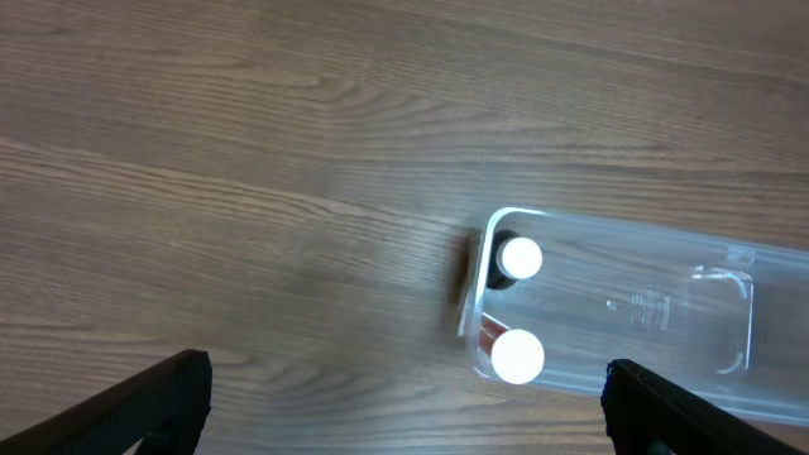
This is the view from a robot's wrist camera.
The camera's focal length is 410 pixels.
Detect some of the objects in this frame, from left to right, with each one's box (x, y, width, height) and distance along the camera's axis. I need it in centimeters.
- clear plastic bin: [459, 207, 350, 219]; 41.5 cm
- bottle with white cap: [487, 230, 55, 59]; 29.3 cm

